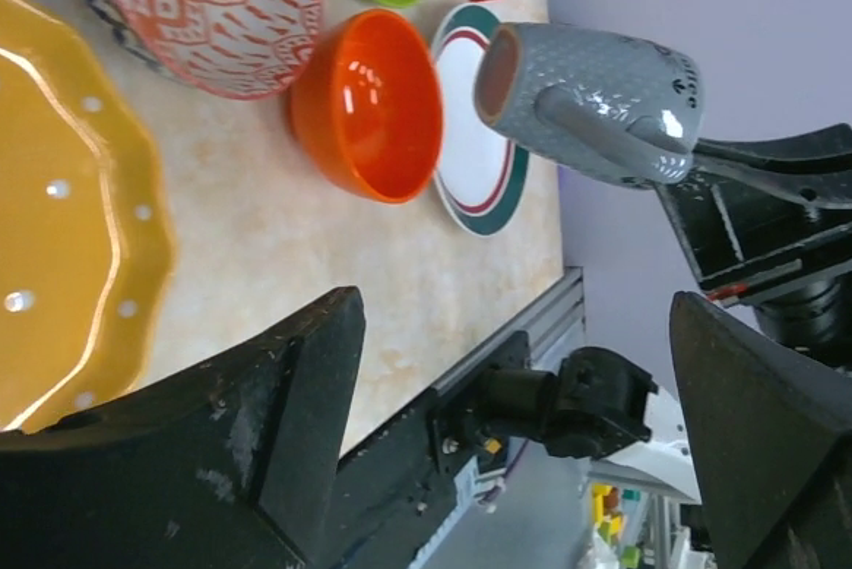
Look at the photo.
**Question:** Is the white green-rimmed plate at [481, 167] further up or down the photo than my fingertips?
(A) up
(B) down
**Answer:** A

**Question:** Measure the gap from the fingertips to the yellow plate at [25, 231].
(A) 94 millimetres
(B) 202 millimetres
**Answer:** B

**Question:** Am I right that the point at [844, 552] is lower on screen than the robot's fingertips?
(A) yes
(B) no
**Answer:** A

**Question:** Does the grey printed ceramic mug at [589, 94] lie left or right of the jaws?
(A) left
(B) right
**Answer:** B

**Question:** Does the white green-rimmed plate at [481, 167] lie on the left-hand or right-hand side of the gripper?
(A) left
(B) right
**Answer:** A

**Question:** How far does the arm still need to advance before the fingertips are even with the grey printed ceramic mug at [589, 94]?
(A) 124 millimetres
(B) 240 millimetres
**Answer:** A

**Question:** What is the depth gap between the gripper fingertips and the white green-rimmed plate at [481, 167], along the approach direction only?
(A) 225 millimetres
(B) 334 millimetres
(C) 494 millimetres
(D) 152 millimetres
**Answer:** B

